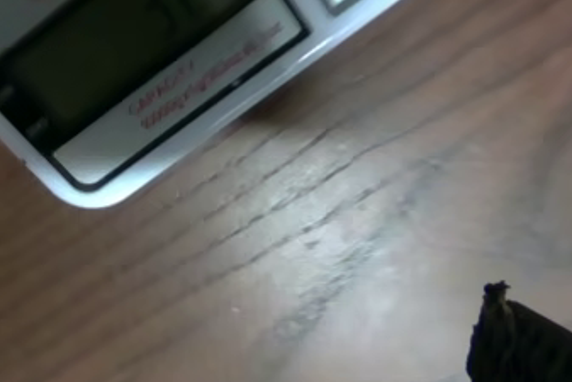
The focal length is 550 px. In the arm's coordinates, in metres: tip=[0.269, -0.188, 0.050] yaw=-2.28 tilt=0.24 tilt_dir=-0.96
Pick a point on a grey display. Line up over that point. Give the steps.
Grey display: at (126, 9)
Where the gripper would land: (204, 206)
Error right in the image ≈ -0.018 m
Error up in the image ≈ 0.055 m
Image right, in the arm's axes = (cos(yaw), sin(yaw)) = (cos(-2.28), sin(-2.28)) = (-0.651, -0.759)
Image up, in the arm's axes = (-sin(yaw), cos(yaw)) = (0.759, -0.651)
Move = error right · image right + error up · image up = -0.018 · (-0.651, -0.759) + 0.055 · (0.759, -0.651) = (0.053, -0.022) m
Target = tip + move = (0.269, -0.188) + (0.053, -0.022) = (0.322, -0.210) m
Distance to move = √(0.053² + (-0.022)²) = 0.057 m
Lined up before moving (within 0.02 m)? 0.057 ≥ 0.02, so no
